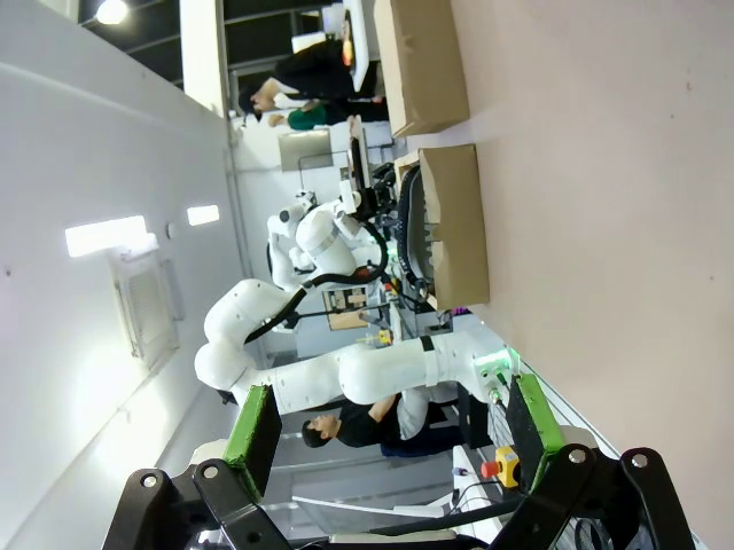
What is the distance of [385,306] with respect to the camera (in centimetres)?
302.1

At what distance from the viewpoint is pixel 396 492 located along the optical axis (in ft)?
11.479

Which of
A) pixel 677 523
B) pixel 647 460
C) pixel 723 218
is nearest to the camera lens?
pixel 677 523

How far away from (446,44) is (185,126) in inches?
166.14

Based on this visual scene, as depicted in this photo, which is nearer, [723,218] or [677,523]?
[677,523]

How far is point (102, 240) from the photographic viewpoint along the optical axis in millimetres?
2310

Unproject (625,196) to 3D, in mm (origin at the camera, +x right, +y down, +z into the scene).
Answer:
(196, -66, 272)

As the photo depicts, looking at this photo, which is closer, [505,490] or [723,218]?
[723,218]

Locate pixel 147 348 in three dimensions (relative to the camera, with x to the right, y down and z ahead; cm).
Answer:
(-157.4, 47.3, 268.3)

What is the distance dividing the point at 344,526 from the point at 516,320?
0.722 metres

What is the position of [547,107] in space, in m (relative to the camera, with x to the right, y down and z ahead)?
(0.175, -0.171, 0.357)

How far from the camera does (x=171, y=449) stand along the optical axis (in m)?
2.701

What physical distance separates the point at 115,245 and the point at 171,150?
5.117ft

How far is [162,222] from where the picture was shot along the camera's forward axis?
3.264 m

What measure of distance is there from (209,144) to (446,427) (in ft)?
13.728

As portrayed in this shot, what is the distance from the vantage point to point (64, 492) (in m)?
1.485

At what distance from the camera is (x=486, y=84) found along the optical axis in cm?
48.7

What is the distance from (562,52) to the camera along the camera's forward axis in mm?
304

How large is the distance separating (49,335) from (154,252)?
1405 mm

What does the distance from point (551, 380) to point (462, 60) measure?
455 millimetres

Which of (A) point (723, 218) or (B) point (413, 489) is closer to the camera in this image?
(A) point (723, 218)

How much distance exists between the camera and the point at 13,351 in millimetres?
1380

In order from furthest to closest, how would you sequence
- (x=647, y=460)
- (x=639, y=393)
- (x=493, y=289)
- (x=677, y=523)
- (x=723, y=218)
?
(x=493, y=289)
(x=639, y=393)
(x=723, y=218)
(x=647, y=460)
(x=677, y=523)
